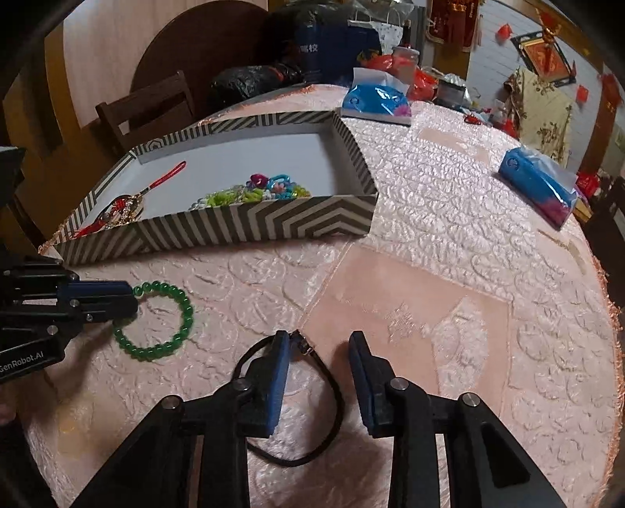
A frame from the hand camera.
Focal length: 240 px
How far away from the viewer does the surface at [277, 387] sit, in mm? 82 mm.
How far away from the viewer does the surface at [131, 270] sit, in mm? 161 mm.
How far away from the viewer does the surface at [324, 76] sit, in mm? 614 mm.
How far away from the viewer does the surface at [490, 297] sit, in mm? 142 mm.
